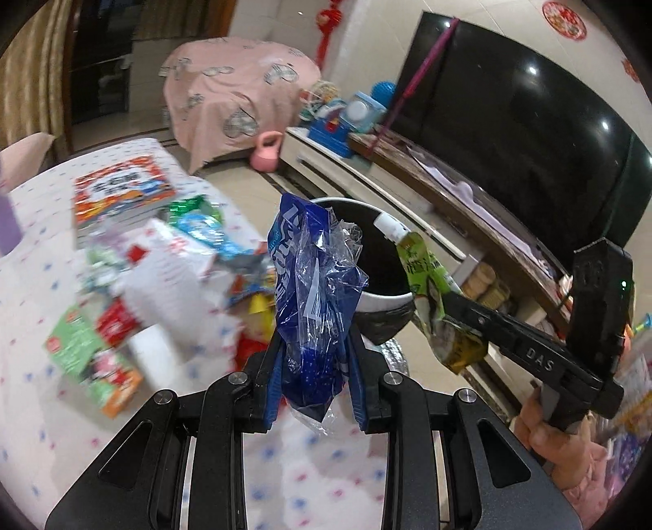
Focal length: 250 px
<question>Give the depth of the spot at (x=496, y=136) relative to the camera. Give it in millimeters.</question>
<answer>685 mm</answer>
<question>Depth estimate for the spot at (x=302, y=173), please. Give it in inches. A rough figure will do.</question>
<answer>51 in</answer>
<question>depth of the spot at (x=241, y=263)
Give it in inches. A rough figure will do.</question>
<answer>9 in</answer>
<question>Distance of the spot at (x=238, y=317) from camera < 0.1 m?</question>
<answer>no</answer>
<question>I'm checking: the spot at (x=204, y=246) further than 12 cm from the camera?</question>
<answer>yes</answer>
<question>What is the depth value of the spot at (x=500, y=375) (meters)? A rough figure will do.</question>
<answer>0.72 m</answer>
